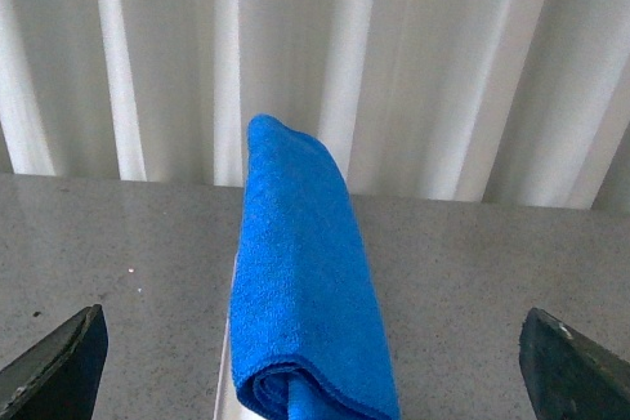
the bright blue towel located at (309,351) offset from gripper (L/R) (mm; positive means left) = -18
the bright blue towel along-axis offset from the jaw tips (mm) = 139
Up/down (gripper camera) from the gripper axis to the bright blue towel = down
